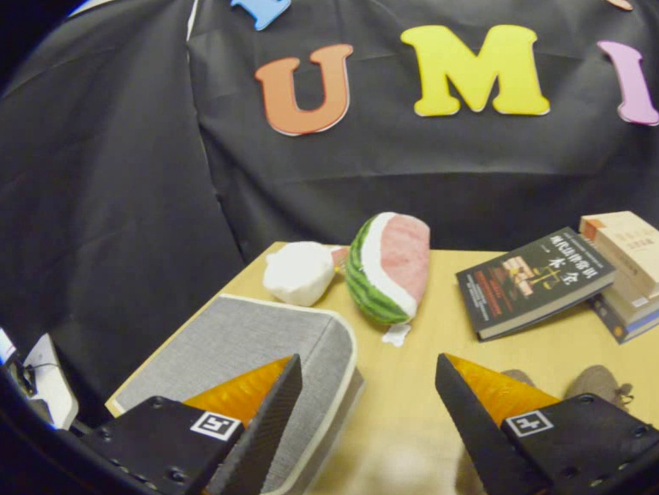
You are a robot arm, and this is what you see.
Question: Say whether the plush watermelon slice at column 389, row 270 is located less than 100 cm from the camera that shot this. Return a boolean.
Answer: true

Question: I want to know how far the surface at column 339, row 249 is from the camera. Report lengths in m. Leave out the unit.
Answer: 0.588

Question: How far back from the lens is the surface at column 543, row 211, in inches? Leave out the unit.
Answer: 22.6

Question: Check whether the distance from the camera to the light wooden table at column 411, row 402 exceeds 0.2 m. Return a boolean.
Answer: true

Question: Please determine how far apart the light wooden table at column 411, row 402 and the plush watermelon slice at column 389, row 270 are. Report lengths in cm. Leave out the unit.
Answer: 24.3

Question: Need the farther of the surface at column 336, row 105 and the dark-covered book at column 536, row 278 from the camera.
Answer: surface at column 336, row 105

